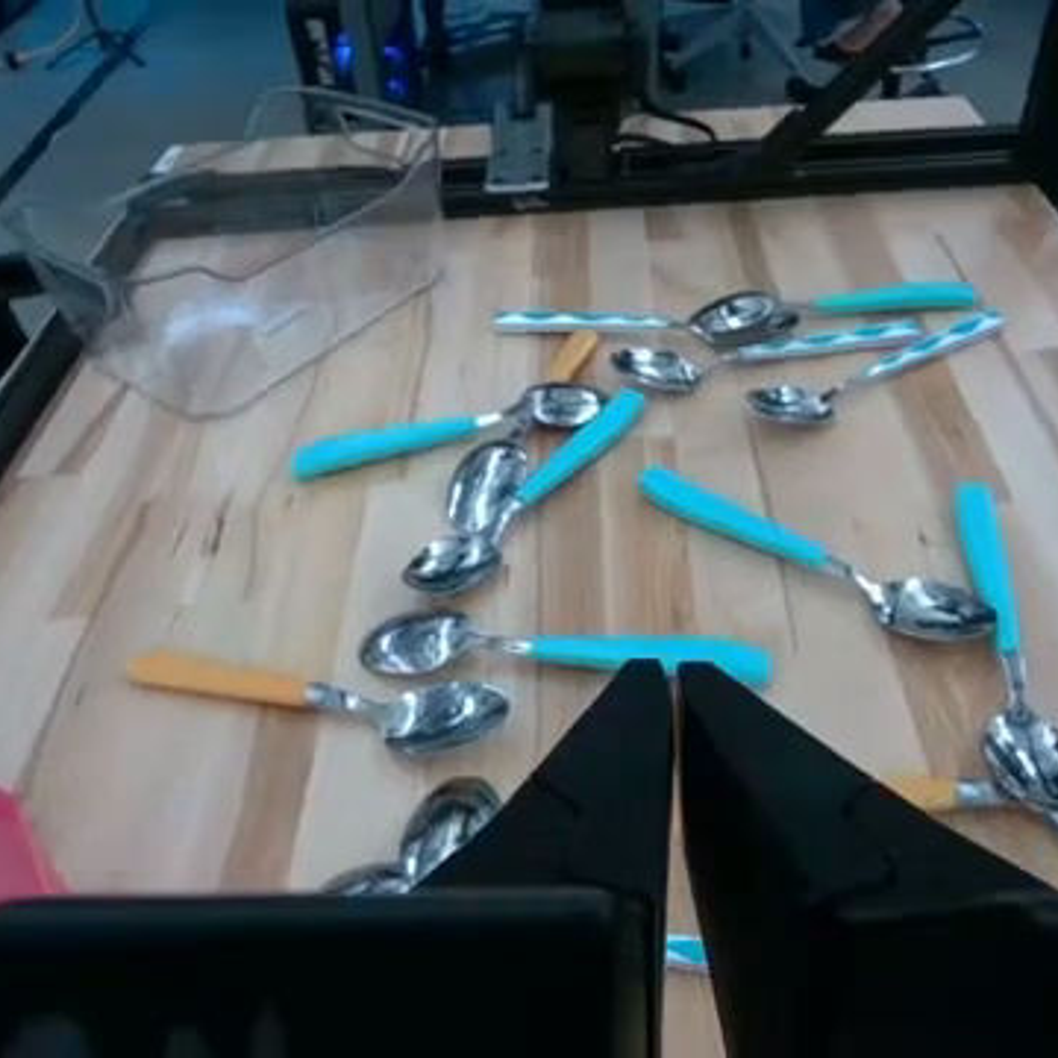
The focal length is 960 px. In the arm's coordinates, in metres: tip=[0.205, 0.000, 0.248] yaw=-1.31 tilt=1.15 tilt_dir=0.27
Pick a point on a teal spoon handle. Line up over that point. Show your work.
Teal spoon handle: at (686, 501)
Where the gripper would land: below the picture
Error right in the picture ≈ 0.033 m
Error up in the picture ≈ 0.310 m
Picture right, in the arm's axes = (cos(yaw), sin(yaw)) = (cos(-1.31), sin(-1.31)) = (0.258, -0.966)
Picture up, in the arm's axes = (-sin(yaw), cos(yaw)) = (0.966, 0.258)
Move = error right × picture right + error up × picture up = 0.033 × (0.258, -0.966) + 0.310 × (0.966, 0.258) = (0.308, 0.048) m
Target = tip + move = (0.205, 0.000) + (0.308, 0.048) = (0.513, 0.048) m
Length of the move = √(0.308² + 0.048²) = 0.312 m
Already lined up (within 0.02 m)? 0.312 ≥ 0.02, so no
